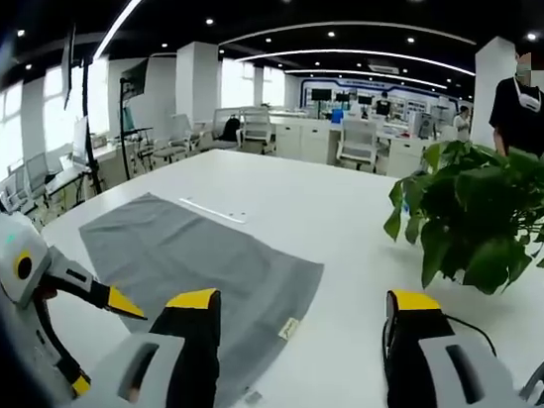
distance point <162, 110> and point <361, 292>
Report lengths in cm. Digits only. 553.9
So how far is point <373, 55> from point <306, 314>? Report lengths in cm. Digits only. 654.5
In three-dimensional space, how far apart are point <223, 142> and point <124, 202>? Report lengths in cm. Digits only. 234.1
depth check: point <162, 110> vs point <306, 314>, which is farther point <162, 110>
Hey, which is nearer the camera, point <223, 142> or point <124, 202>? point <124, 202>
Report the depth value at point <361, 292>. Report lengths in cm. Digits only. 33.1
